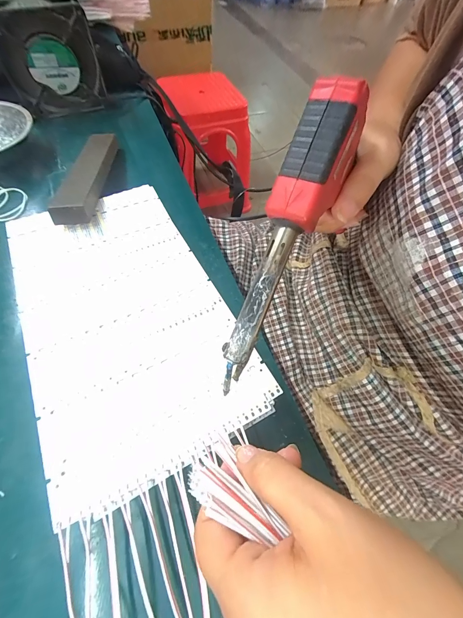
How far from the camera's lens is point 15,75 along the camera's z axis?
33.7cm

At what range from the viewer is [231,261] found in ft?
1.22

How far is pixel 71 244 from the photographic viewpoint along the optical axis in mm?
250

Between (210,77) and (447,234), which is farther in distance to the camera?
(210,77)

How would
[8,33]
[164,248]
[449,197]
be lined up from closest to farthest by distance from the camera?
[449,197] → [164,248] → [8,33]

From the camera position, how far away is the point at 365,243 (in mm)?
237

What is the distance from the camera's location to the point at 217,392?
8.00 inches

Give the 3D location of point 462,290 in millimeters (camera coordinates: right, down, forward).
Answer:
(131, -11, 161)

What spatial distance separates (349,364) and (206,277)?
0.523 feet

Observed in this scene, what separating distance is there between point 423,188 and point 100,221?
0.27 metres

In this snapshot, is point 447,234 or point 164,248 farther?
point 164,248

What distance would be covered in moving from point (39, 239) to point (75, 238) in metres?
0.03

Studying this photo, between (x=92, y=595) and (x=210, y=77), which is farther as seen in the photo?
(x=210, y=77)

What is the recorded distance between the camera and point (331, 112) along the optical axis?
0.14m

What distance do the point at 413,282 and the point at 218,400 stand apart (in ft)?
0.51

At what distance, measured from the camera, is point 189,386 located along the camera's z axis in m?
0.20

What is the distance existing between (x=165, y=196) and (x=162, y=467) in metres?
0.29

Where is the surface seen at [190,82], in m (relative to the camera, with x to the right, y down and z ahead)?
(-0.149, -0.816, 0.936)

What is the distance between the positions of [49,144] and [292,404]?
0.45 meters

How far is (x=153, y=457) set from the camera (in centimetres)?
18.1

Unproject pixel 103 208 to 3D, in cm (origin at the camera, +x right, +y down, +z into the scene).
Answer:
(-13.2, -10.4, 27.5)

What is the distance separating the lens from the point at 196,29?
1116 millimetres

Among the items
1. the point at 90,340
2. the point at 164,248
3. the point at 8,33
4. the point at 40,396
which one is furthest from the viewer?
the point at 8,33
